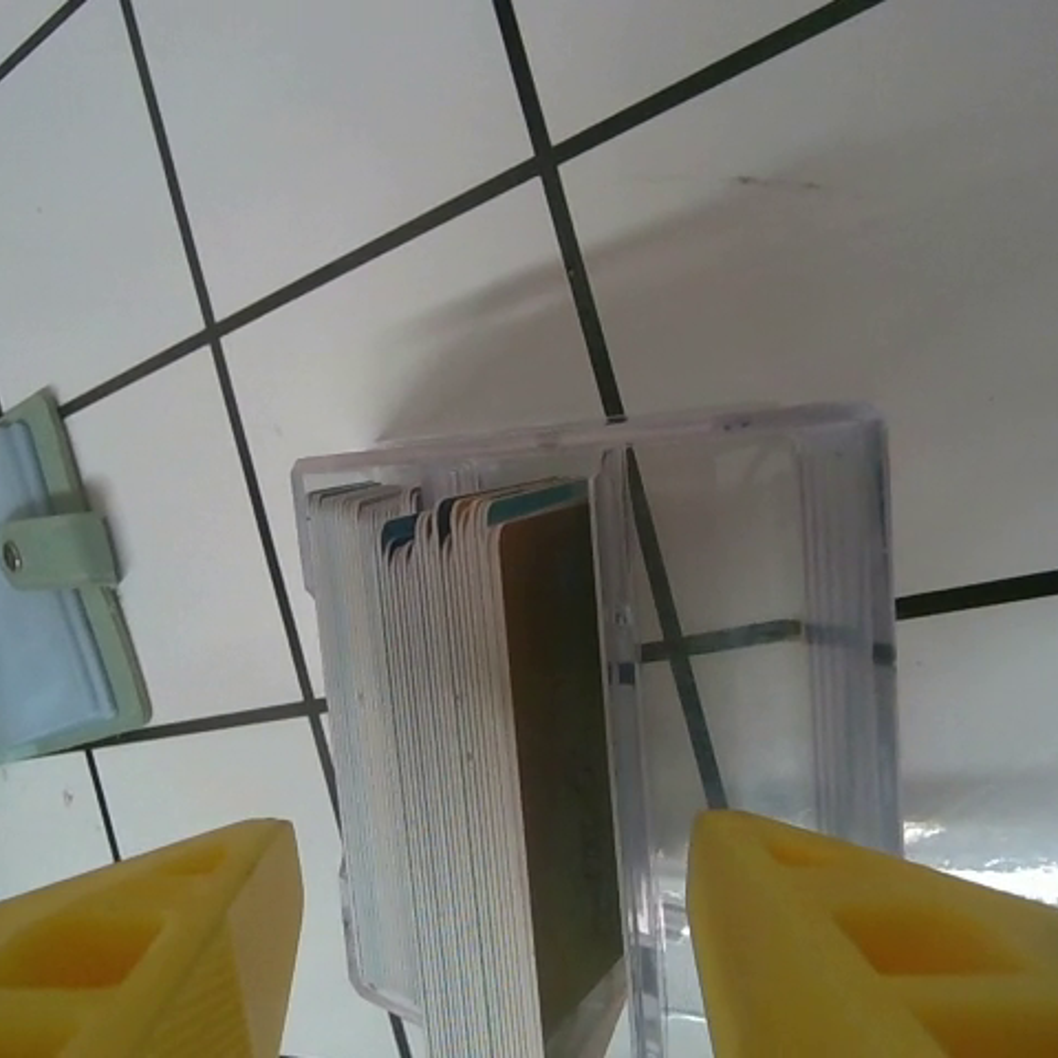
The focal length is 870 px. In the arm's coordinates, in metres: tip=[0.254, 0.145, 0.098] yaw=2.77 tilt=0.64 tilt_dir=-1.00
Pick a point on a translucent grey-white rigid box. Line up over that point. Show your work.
Translucent grey-white rigid box: pixel (741, 523)
Where the gripper would land: (726, 673)
Error right in the picture ≈ 0.003 m
Error up in the picture ≈ 0.030 m
Picture right, in the arm's axes = (cos(yaw), sin(yaw)) = (cos(2.77), sin(2.77)) = (-0.932, 0.363)
Picture up, in the arm's axes = (-sin(yaw), cos(yaw)) = (-0.363, -0.932)
Move = error right × picture right + error up × picture up = 0.003 × (-0.932, 0.363) + 0.030 × (-0.363, -0.932) = (-0.014, -0.027) m
New position = tip + move = (0.254, 0.145) + (-0.014, -0.027) = (0.240, 0.118) m
Length of the move = √((-0.014)² + (-0.027)²) = 0.030 m
Lined up before the move (within 0.02 m)? 0.030 ≥ 0.02, so no
